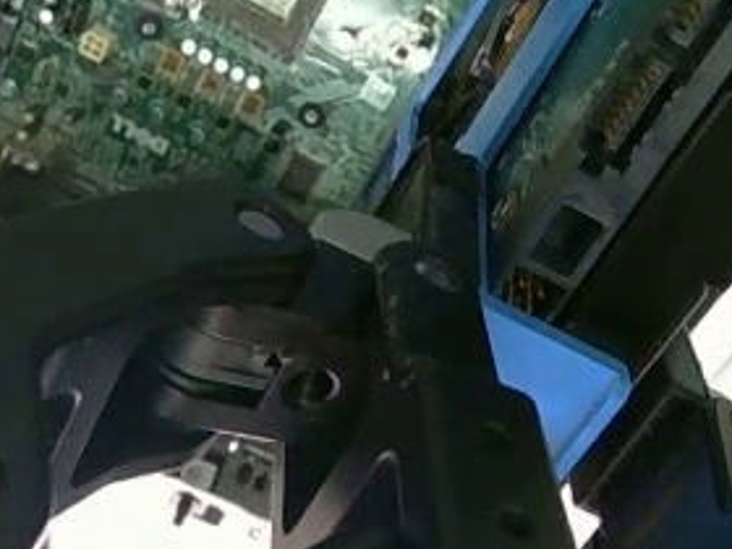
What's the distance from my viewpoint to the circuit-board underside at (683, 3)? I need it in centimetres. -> 11.8 centimetres
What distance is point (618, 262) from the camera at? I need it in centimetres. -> 13.2 centimetres
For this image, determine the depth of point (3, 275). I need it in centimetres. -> 9.1 centimetres
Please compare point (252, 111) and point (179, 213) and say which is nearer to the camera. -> point (179, 213)
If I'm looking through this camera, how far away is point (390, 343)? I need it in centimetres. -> 10.6 centimetres
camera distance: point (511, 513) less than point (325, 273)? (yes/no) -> yes
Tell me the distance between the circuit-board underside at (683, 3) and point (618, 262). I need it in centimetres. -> 3.3 centimetres
